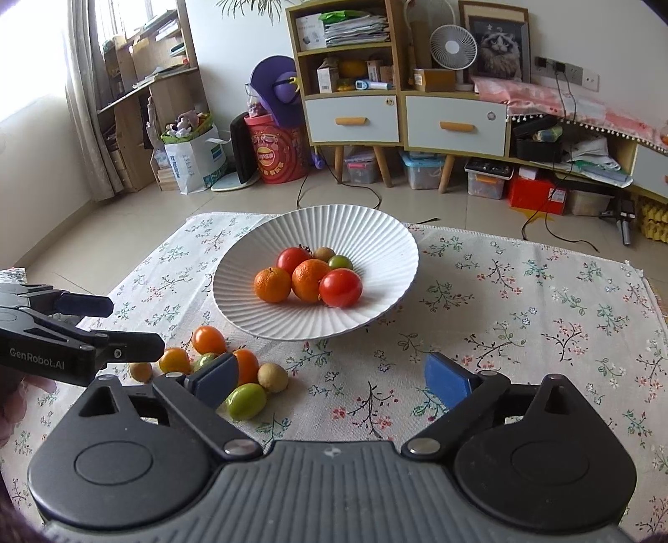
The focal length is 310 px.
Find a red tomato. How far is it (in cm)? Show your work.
Location: (342, 285)
Edge pixels: (319, 287), (362, 287)
Apparent span = 362 - 319 = 43 px
Actual span ≈ 3.7 cm
Distance = focal length · actual span / apparent span = 310 · 3.7 / 43 = 26.7 cm
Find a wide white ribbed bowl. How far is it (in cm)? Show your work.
Location: (381, 247)
Edge pixels: (214, 298), (416, 247)
Apparent span = √((416 - 214)² + (298 - 247)²) = 208 px
Actual span ≈ 20.0 cm
Distance = focal length · actual span / apparent span = 310 · 20.0 / 208 = 29.8 cm
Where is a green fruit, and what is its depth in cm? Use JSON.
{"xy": [246, 400], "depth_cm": 22.0}
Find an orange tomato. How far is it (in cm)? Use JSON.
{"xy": [207, 338], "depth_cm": 26.9}
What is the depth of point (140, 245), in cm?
122.1
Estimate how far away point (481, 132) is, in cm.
88.4
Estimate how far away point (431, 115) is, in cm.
91.5
